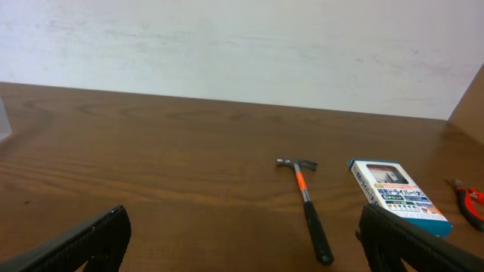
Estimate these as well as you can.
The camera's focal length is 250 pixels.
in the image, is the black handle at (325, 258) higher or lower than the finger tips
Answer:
Lower.
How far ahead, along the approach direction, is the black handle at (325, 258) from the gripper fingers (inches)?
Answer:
4.4 inches.
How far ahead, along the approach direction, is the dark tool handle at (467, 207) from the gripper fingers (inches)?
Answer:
7.9 inches.
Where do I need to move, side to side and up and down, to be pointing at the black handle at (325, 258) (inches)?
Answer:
3.6 inches right, 6.2 inches down.
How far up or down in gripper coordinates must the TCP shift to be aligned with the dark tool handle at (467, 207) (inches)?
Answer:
6.5 inches down.
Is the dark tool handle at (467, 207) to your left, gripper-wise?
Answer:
Nope.
